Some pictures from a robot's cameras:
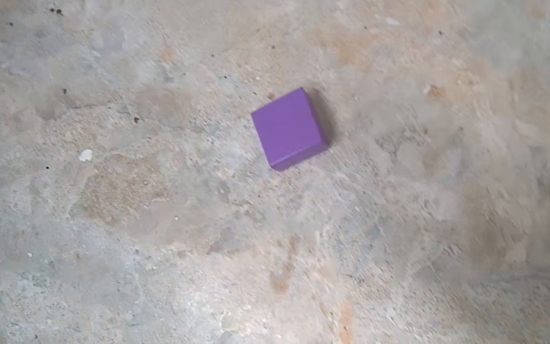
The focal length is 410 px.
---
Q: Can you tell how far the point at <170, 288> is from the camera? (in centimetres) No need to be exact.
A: 24 centimeters
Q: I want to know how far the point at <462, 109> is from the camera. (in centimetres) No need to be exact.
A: 20 centimeters
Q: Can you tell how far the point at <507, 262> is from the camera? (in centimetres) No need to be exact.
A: 18 centimeters
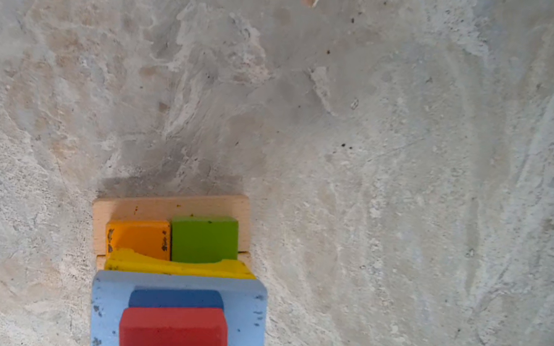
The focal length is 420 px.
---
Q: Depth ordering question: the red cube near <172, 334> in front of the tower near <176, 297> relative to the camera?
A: yep
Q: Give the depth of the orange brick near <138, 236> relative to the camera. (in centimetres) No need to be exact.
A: 17 centimeters
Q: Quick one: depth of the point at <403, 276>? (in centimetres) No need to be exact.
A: 24 centimeters
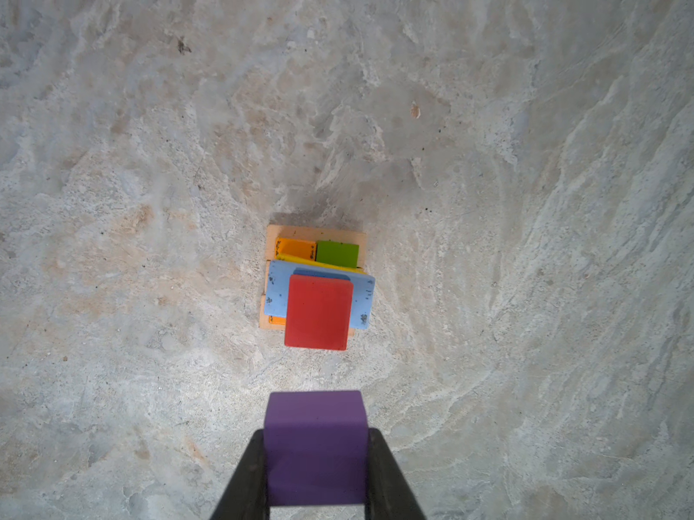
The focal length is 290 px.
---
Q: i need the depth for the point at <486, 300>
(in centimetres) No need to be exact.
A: 26 centimeters
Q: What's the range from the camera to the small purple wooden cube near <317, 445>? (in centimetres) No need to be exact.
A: 8 centimeters
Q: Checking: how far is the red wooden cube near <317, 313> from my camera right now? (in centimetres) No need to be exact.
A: 13 centimeters
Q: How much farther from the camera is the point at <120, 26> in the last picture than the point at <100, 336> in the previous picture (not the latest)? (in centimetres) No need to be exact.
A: 7 centimeters
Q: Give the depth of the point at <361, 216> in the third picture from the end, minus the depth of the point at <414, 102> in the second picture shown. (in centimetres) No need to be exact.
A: -3 centimeters
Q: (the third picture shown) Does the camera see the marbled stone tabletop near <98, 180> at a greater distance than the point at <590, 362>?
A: nope
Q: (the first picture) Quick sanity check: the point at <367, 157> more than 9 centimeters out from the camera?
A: yep
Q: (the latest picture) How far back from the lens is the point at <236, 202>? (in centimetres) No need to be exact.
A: 22 centimeters
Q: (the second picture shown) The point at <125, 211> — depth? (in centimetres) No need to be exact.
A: 19 centimeters
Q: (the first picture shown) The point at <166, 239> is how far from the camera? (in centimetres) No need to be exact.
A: 25 centimeters
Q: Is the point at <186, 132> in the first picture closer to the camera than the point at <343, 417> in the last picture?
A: nope
